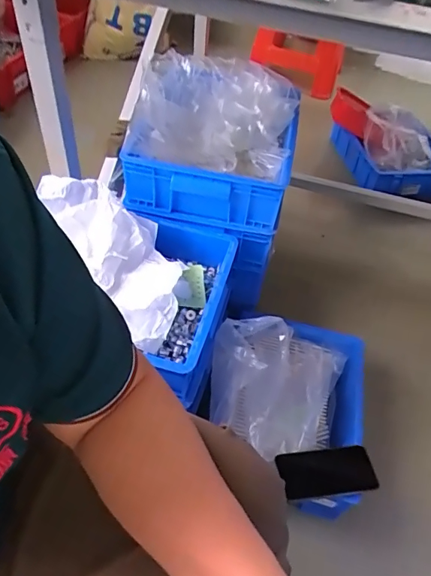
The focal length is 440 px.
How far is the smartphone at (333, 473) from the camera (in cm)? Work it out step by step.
Edges: (281, 478), (373, 467)
Actual size parallel to the image plane: about 15.2 cm
Apparent size = sqrt((373 - 281)^2 + (478 - 467)^2) = 93 px
Depth = focal length * actual size / apparent size = 440 * 15.2 / 93 = 71.9 cm
